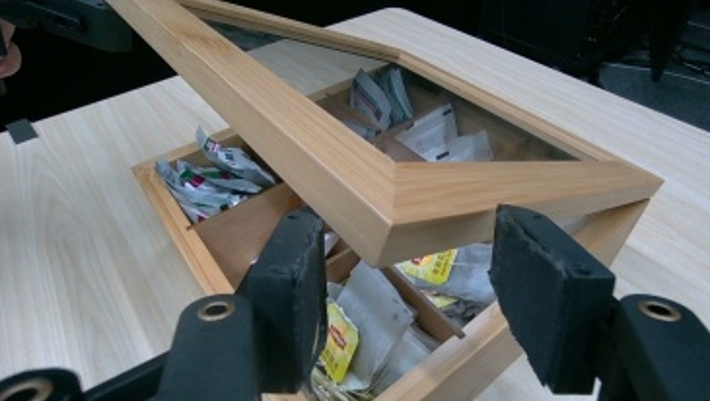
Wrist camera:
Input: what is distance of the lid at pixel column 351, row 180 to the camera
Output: 9.5 cm
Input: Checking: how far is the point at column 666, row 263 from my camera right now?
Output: 29.3 cm
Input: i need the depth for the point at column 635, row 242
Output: 30.9 cm
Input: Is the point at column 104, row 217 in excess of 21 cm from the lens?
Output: Yes
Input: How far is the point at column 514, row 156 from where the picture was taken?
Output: 28.8 cm
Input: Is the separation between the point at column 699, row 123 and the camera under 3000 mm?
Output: Yes
